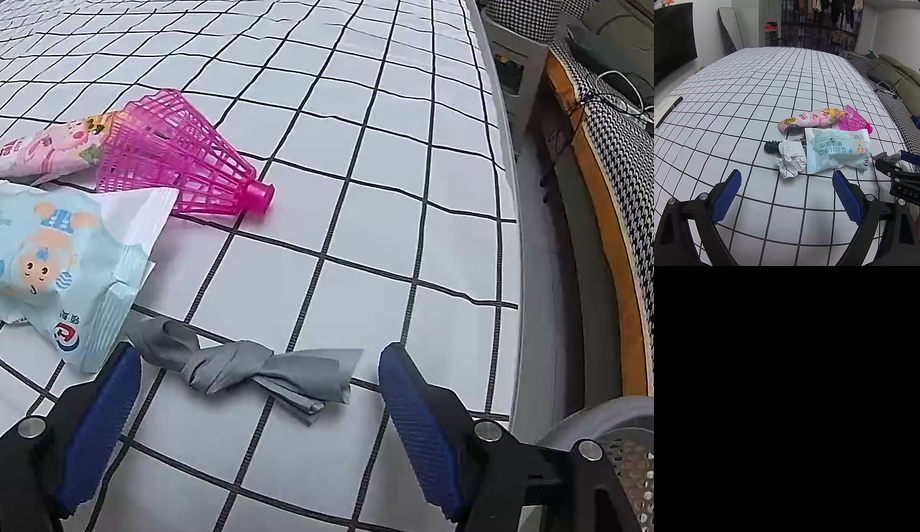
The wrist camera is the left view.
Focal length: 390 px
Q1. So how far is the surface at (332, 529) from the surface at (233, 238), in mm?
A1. 117 mm

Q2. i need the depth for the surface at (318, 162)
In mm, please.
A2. 189 mm

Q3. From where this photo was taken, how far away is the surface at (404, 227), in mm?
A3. 171 mm

